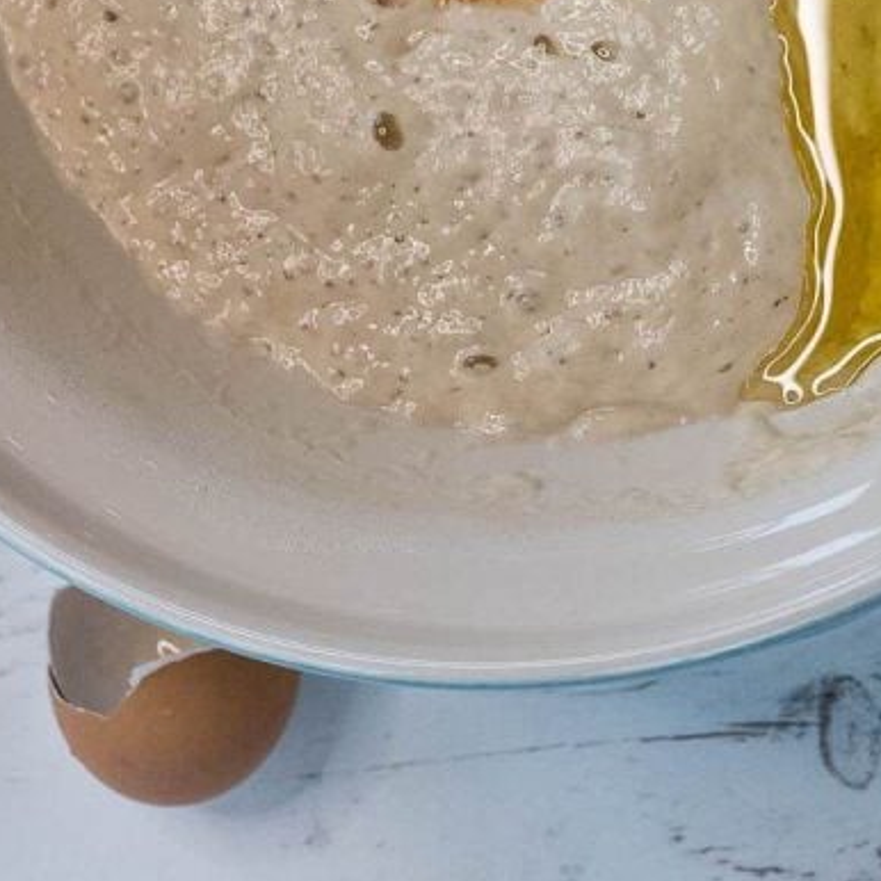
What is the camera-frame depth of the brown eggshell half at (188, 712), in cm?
78.4
